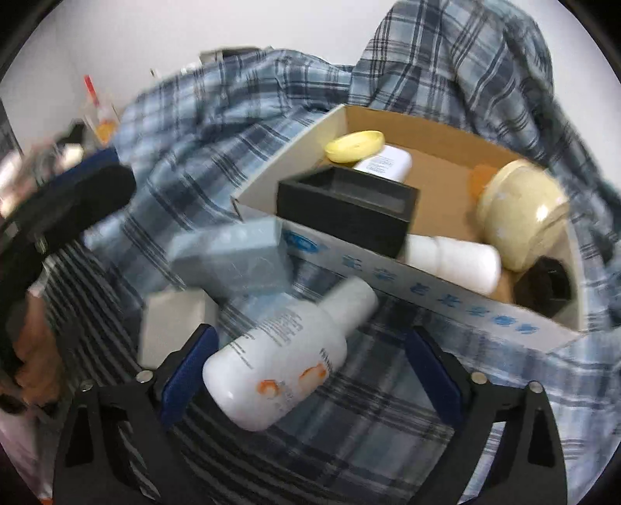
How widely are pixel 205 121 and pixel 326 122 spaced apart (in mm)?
183

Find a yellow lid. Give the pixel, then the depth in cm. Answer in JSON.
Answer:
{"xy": [355, 147], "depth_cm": 20.7}

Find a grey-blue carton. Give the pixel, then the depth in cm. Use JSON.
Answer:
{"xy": [232, 260], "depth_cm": 11.8}

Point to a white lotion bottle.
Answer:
(287, 357)

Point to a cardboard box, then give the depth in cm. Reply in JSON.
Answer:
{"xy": [427, 272], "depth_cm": 11.2}

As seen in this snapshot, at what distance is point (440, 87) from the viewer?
186 millimetres

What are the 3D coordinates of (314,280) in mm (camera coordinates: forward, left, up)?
(151, -3, -13)

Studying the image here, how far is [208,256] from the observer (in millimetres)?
114

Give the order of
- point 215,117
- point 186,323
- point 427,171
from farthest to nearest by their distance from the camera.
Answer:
point 215,117 > point 427,171 > point 186,323

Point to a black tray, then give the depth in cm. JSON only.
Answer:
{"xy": [345, 208], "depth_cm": 10.7}

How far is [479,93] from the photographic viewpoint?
157 millimetres

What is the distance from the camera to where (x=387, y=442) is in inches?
3.55

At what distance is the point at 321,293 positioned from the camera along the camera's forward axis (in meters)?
0.14

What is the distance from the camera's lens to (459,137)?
7.21 inches

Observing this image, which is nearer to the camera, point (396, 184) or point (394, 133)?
point (396, 184)

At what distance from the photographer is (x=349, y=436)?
3.75 inches

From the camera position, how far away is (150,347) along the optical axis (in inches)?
4.36

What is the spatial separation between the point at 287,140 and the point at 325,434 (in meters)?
0.26

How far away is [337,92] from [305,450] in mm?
365

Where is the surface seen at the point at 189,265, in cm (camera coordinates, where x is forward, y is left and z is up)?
(11.8, 6.5, -0.3)

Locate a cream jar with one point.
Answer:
(520, 211)

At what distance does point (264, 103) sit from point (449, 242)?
29.8 centimetres

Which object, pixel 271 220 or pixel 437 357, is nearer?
pixel 437 357
